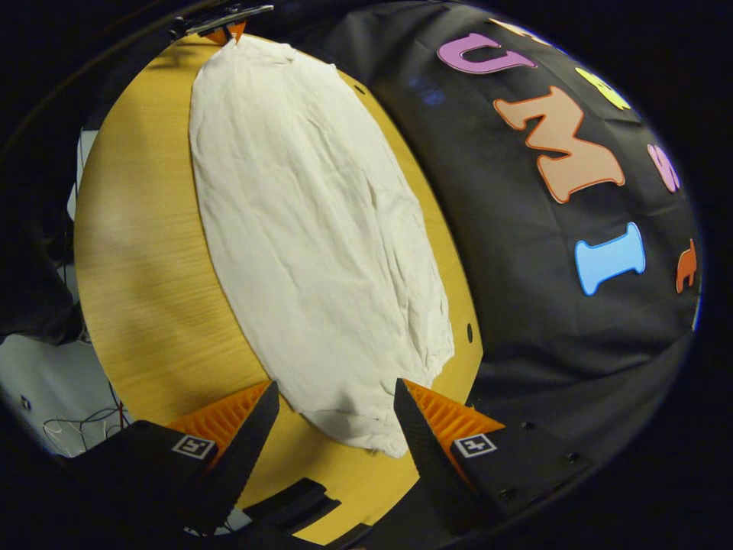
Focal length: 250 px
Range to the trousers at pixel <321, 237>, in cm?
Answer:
Depth: 19.4 cm.
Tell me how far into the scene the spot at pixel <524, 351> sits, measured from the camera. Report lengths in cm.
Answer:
61.9 cm or so.
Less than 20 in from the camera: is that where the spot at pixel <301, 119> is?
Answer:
Yes.
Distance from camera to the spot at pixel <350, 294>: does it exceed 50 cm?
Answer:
No.
